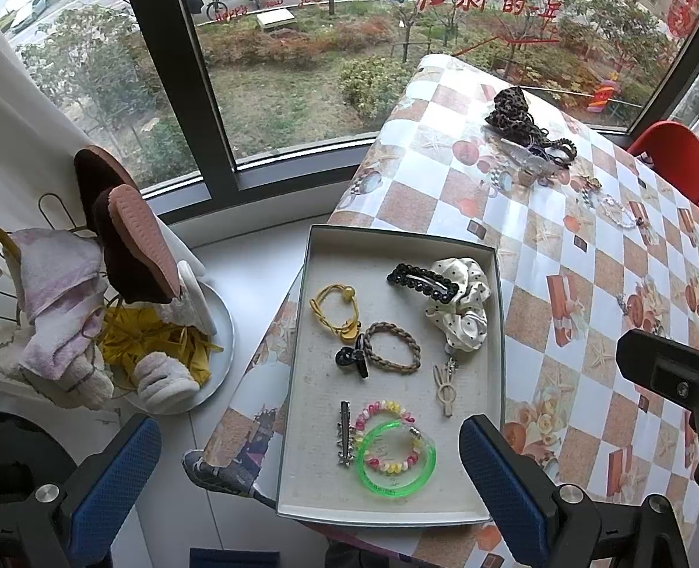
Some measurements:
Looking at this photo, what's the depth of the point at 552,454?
0.335 m
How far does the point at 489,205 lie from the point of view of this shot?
0.459 m
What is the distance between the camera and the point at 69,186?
0.470 m
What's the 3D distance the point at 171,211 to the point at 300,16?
0.603 m
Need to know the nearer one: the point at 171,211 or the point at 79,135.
the point at 79,135
